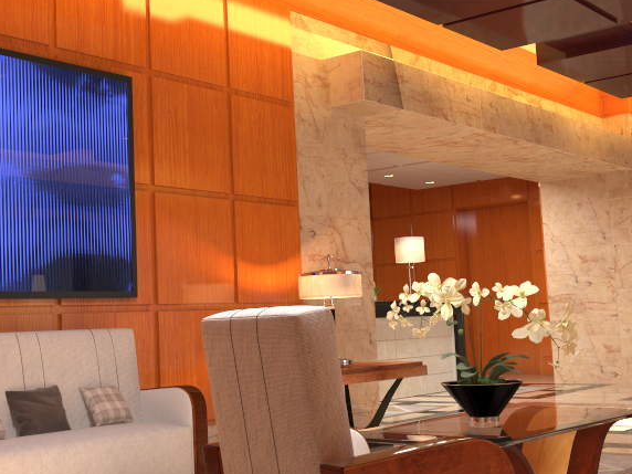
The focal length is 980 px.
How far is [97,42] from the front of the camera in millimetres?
6242

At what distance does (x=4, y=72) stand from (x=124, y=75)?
3.04 ft

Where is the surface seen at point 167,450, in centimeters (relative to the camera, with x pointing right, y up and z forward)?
(-82, -118, 540)

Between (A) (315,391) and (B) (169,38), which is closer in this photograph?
(A) (315,391)

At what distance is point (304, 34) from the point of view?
8.12 metres

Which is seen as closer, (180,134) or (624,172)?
(180,134)

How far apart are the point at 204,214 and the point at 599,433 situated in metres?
3.46

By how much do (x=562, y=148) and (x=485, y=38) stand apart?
10.5 ft

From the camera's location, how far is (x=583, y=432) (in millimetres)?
4292

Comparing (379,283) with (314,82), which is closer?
(314,82)

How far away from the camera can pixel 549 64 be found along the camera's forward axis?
31.0 feet

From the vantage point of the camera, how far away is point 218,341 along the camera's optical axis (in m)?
2.80

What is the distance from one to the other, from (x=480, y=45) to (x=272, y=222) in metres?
4.22

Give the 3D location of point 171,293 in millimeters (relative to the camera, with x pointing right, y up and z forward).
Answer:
(-974, -380, 6573)

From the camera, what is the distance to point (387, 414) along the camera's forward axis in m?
9.72

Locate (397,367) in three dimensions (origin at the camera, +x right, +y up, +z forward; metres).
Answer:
(0.58, -0.94, 7.13)

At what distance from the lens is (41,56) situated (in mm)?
5870

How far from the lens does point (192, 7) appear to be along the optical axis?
6.99m

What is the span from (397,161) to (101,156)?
22.8ft

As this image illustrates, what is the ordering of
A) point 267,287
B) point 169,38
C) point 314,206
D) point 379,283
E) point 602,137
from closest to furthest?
point 169,38, point 267,287, point 314,206, point 602,137, point 379,283

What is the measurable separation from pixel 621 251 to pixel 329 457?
11.3 meters

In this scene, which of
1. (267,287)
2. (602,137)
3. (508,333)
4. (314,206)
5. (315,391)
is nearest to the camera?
(315,391)

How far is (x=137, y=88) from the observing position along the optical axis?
649 centimetres
